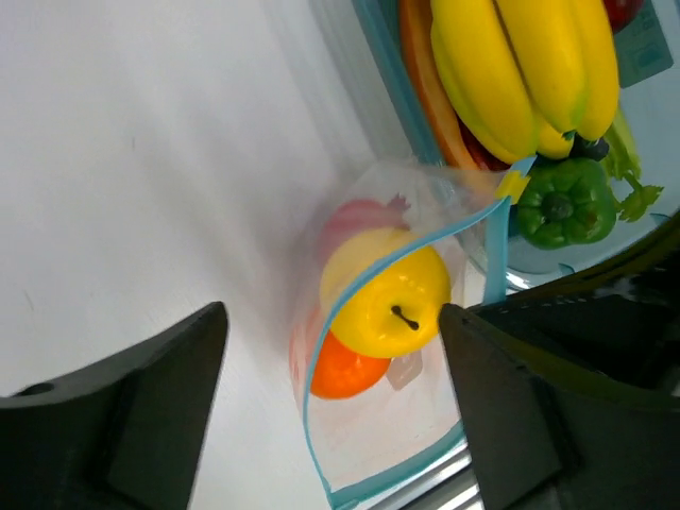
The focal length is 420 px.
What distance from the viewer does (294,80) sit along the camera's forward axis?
0.357 m

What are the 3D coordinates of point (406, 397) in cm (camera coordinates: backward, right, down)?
(-39.7, 6.2, 13.3)

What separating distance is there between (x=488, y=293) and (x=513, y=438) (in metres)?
0.129

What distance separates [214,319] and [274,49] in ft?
0.987

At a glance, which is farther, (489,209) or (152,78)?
(152,78)

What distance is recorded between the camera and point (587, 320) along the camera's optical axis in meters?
0.172

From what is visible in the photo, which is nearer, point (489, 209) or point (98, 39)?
point (489, 209)

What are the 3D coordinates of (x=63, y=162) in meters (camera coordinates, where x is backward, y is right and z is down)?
(-0.328, -0.223, -0.078)

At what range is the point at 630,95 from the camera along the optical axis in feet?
1.252

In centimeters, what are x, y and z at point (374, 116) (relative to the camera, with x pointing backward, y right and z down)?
(-37.2, 3.0, -12.8)

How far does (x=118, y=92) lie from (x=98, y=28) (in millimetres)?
51

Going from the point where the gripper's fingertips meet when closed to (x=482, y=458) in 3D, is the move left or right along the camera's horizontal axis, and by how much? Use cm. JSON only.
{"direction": "right", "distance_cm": 3.8}

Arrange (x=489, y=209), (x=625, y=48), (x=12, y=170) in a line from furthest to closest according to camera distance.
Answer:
(x=625, y=48) → (x=12, y=170) → (x=489, y=209)

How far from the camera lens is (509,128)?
11.13 inches

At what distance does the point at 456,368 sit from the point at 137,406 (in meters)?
0.089

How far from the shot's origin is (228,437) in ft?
1.206

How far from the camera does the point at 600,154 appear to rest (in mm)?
359

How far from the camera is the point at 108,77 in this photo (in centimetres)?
33.0

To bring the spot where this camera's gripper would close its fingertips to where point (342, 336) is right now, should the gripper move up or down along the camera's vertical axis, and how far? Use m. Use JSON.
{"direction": "down", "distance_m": 0.026}

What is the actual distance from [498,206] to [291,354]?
0.756 ft

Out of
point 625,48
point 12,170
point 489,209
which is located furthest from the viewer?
point 625,48

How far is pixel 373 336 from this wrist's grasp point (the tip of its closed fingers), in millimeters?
92

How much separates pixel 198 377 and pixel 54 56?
0.339m

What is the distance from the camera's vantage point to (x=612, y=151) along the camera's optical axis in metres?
0.390

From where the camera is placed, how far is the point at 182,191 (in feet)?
1.138

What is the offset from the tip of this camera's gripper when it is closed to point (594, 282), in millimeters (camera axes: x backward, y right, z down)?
(-20, 106, -10)

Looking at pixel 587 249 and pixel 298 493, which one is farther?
pixel 298 493
